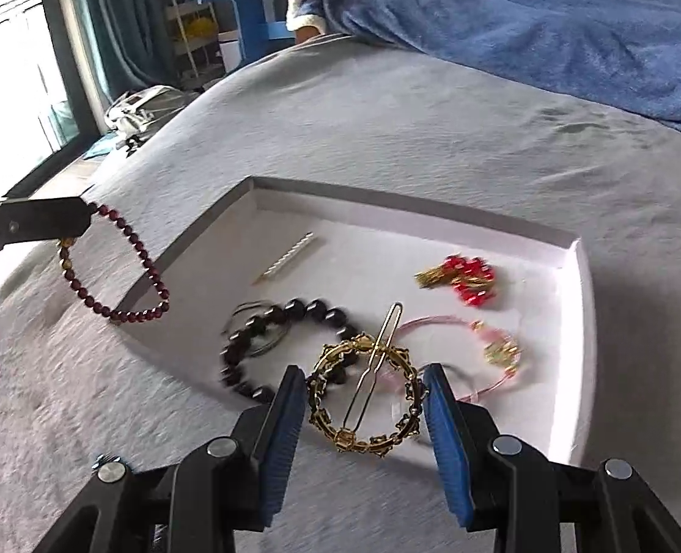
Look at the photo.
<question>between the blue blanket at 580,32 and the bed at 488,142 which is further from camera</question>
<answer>blue blanket</answer>
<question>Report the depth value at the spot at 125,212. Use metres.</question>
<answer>0.38</answer>
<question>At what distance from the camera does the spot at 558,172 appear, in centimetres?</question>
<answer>37</answer>
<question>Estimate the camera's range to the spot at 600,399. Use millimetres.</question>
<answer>183</answer>
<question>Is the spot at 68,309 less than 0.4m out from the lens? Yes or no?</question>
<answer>Yes.</answer>
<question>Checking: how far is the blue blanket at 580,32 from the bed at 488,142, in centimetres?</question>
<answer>53</answer>
